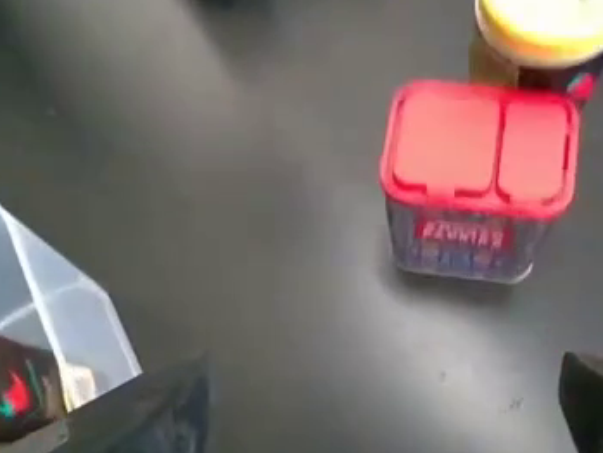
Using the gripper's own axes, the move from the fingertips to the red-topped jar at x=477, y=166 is 3.7 cm right, 2.4 cm up and 9.7 cm forward.
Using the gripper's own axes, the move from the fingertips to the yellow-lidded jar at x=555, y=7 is 5.9 cm right, 7.4 cm up and 10.0 cm forward.
